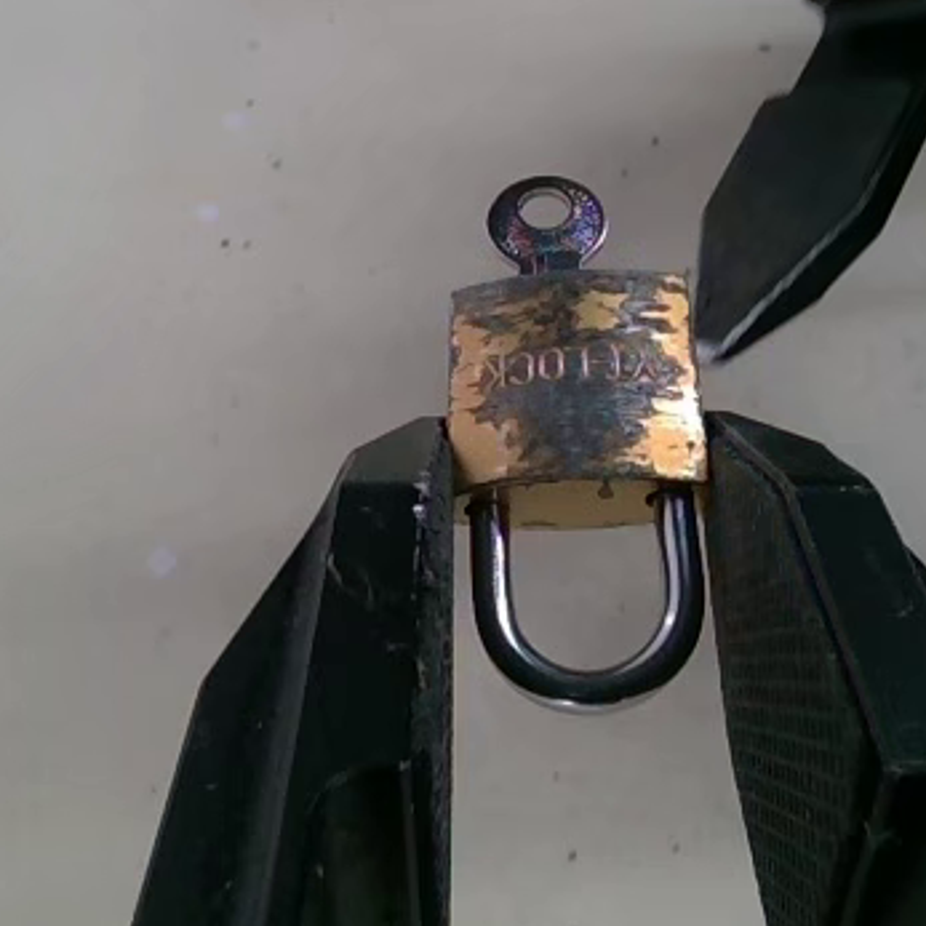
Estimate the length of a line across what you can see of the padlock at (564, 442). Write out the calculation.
True span ≈ 2.3 cm
Edge pixels: (454, 454), (704, 428)
Apparent span = √((704 − 454)² + (454 − 428)²) = 251 px
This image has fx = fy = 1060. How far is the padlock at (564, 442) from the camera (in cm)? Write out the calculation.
Depth = focal length × true span / apparent span = 1060 × 2.3 / 251 = 9.7 cm
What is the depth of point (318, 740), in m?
0.06
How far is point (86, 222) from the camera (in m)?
0.23
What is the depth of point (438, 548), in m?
0.08
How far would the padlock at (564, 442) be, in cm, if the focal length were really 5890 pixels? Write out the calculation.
Depth = focal length × true span / apparent span = 5890 × 2.3 / 251 = 54.0 cm
